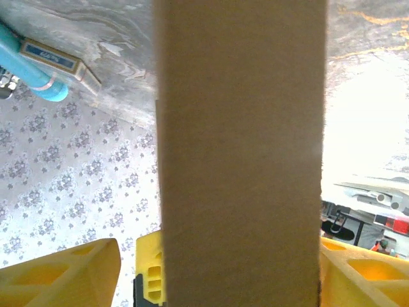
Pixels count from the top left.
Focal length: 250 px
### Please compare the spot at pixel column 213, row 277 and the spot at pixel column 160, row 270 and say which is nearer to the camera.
The spot at pixel column 213, row 277 is closer.

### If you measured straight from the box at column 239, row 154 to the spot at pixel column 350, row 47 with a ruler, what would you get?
Around 3.3in.

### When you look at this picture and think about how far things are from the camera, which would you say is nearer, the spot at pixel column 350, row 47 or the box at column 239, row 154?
I'd say the box at column 239, row 154.

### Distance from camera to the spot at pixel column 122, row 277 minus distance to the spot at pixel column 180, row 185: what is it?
The spot at pixel column 122, row 277 is 25.9in farther back.

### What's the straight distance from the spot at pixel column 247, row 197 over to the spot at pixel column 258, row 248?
Roughly 0.6in.

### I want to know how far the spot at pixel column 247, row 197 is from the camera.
Close to 2.4in.

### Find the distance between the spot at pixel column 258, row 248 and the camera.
Approximately 2.5in.

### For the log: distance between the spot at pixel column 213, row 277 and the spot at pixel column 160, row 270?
It comes to 6.4in.

